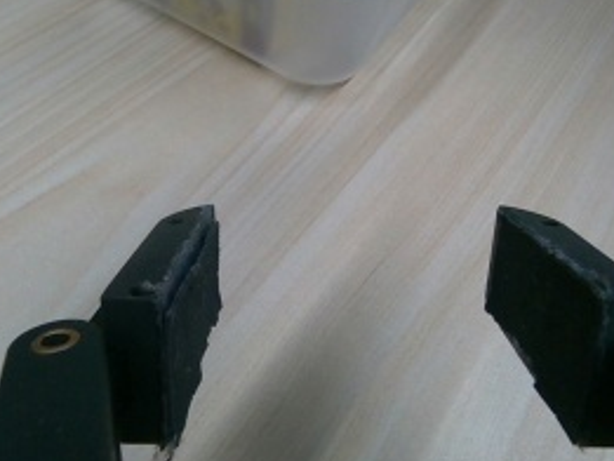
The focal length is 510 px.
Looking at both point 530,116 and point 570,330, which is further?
point 530,116

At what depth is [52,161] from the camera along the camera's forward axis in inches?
6.60

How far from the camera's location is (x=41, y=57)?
0.617 ft

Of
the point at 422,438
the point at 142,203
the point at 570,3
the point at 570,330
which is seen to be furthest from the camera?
the point at 570,3

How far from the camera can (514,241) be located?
93mm

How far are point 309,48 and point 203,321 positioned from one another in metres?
0.118

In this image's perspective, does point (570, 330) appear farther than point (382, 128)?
No

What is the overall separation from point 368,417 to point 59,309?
0.091 meters

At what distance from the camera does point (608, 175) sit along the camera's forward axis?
19.2 cm

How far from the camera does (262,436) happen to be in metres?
0.135

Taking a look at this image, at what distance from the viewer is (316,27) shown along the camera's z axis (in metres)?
0.162

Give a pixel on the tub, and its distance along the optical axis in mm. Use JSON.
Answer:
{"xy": [283, 10], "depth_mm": 163}

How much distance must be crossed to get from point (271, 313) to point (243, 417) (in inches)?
1.17

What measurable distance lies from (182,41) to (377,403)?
15.2cm

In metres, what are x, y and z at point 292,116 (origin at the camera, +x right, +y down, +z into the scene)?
(-0.005, -0.042, 0.188)

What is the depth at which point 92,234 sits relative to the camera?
157 millimetres

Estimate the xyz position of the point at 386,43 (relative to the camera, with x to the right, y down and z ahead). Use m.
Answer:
(0.034, -0.079, 0.213)

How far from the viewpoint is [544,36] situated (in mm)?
227
